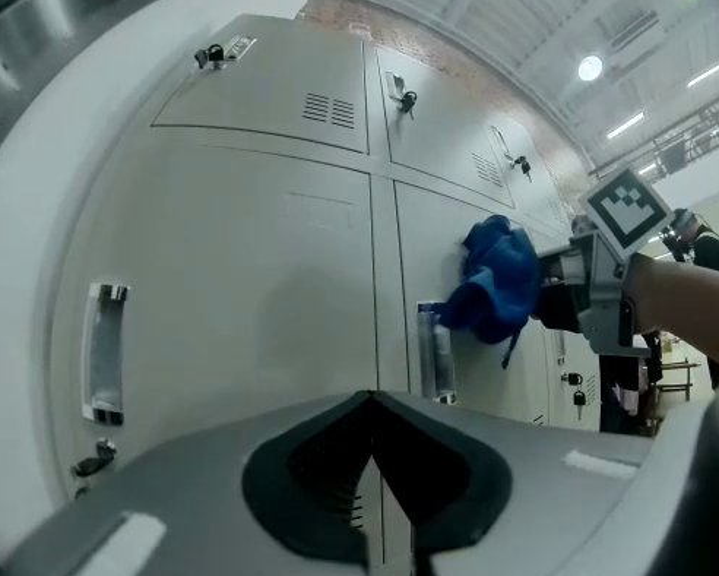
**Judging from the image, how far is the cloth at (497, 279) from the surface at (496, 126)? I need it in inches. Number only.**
21

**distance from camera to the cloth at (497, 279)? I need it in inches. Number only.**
7

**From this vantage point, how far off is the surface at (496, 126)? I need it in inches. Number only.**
18

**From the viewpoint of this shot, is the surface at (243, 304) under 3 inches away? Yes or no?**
no

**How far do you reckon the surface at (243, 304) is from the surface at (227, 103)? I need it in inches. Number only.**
10

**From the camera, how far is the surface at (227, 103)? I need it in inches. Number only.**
8

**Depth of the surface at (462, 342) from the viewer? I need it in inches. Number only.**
9

